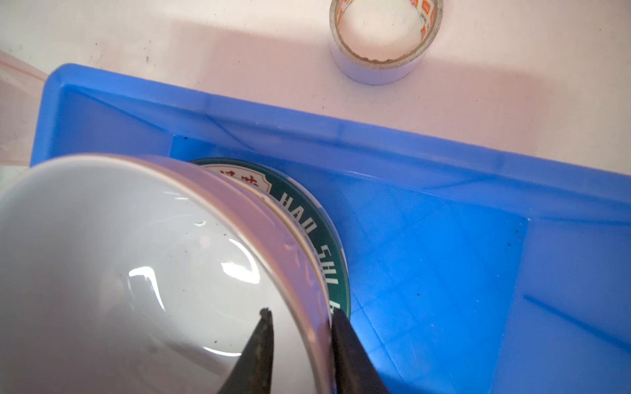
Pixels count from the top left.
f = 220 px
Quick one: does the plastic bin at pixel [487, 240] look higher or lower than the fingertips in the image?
higher
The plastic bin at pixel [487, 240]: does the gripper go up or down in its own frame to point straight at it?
down
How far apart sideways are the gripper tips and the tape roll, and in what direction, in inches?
right 2.3
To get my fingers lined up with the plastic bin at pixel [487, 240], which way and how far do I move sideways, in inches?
right 6.2
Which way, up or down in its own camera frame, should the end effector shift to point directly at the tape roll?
up
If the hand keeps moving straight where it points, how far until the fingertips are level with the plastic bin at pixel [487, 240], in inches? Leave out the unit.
3.5
